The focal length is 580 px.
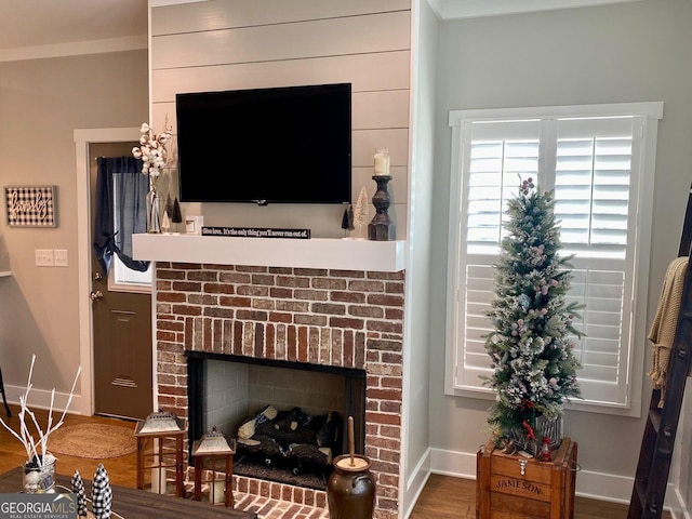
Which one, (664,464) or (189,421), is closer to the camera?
(664,464)

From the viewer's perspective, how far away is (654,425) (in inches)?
100

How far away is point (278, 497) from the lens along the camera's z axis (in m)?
3.22

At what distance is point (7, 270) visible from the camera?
4629mm

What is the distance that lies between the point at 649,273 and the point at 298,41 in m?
2.18

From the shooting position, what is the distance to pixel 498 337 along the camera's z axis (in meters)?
2.88

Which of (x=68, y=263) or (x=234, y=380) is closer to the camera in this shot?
(x=234, y=380)

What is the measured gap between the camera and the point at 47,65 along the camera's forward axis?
4355 mm

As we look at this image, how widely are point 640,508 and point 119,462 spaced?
2925 mm

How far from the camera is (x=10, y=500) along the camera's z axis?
5.17ft

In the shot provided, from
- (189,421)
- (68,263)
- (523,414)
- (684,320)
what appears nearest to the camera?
(684,320)

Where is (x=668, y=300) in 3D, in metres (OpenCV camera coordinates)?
(1.39, 0.17, 2.51)

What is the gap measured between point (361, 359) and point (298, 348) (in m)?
0.35

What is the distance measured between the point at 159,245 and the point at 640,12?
2789 millimetres

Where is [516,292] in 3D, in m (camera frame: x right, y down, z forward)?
(0.82, 0.16, 2.81)

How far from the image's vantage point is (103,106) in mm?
4223

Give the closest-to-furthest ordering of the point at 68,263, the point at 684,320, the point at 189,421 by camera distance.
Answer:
the point at 684,320 → the point at 189,421 → the point at 68,263

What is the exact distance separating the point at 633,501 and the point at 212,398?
228cm

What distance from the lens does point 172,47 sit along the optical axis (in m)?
3.23

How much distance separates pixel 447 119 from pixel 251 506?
2.42 meters

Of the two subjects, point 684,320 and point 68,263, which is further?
point 68,263

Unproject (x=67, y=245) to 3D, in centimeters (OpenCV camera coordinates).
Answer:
(-212, -10, 443)

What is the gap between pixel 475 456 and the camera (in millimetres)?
3471
